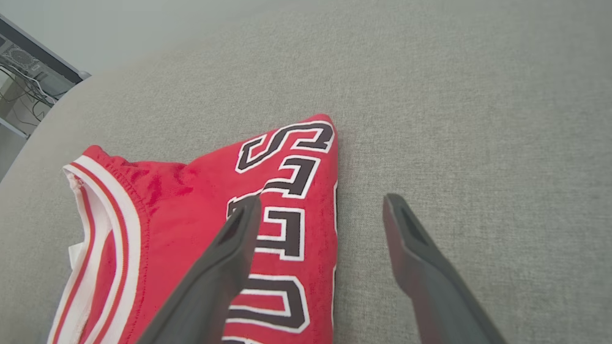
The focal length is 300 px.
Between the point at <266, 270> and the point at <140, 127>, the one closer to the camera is the point at <266, 270>.
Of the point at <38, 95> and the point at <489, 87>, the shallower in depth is the point at <489, 87>.
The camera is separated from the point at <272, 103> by 10.1 inches.
